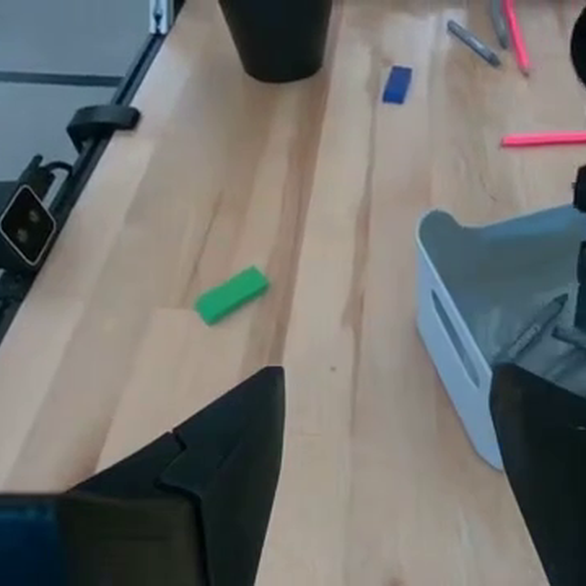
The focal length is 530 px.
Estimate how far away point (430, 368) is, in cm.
32.2
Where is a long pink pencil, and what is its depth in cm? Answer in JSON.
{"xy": [546, 139], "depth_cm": 44.4}
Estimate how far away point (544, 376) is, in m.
0.313
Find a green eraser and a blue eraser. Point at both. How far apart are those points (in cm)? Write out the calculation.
Green eraser: at (220, 301), depth ≈ 34.8 cm
Blue eraser: at (396, 87), depth ≈ 49.2 cm
Offset across the image ≈ 24.0 cm
Depth offset = 49.2 - 34.8 = 14.4 cm
Total distance = sqrt(offset across the image^2 + depth offset^2) = sqrt(24.0^2 + 14.4^2) = 28.0 cm
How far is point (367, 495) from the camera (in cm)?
27.9
